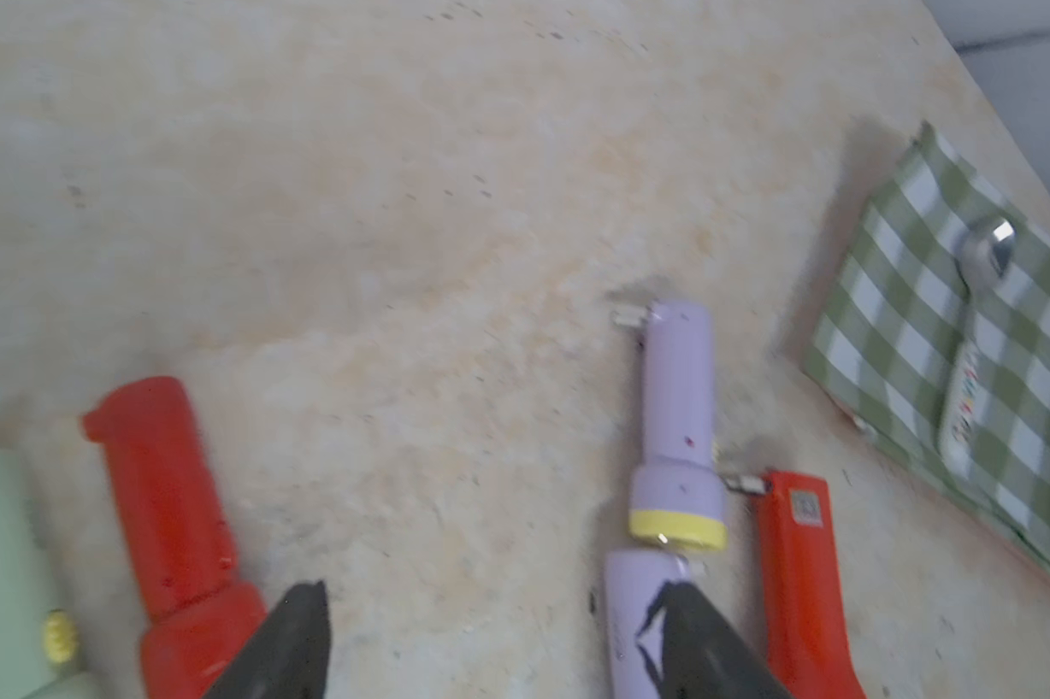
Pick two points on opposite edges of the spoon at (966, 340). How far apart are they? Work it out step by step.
Real size ≈ 16.8 cm
Opposite edges: (942, 460), (992, 217)
Size in the image = √((992 - 942)² + (460 - 217)²) = 248 px
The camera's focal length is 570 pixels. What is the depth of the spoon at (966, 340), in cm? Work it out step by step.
Depth = focal length × real size / size in the image = 570 × 16.8 / 248 = 38.6 cm
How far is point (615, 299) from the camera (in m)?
0.339
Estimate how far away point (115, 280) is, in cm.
27.5
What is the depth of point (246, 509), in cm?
25.7
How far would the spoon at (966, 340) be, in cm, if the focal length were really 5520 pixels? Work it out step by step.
Depth = focal length × real size / size in the image = 5520 × 16.8 / 248 = 373.9 cm
